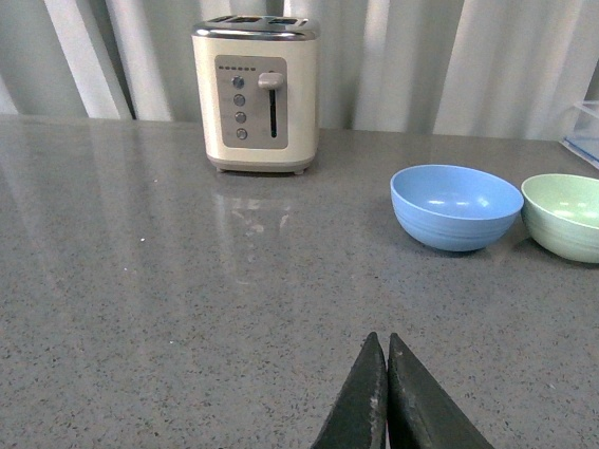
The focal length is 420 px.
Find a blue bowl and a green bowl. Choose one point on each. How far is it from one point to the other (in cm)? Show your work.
Blue bowl: pixel (455, 206), depth ≈ 47.9 cm
Green bowl: pixel (593, 217), depth ≈ 46.2 cm
Offset across the image ≈ 14.8 cm
Depth offset = 47.9 − 46.2 = 1.7 cm
Distance = √(offset across the image² + depth offset²) = √(14.8² + 1.7²) = 14.9 cm
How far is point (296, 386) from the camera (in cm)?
27.7
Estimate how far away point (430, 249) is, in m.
0.43
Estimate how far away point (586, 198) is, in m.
0.47
